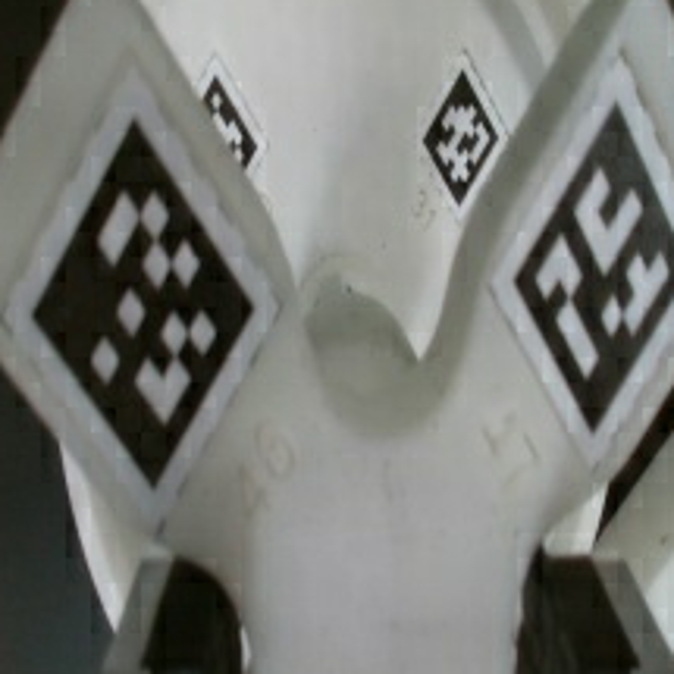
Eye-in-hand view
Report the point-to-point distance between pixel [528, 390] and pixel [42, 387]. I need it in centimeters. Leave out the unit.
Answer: 6.3
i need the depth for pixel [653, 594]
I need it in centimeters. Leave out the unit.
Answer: 17.3
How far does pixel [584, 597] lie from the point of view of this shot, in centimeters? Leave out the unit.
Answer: 7.6
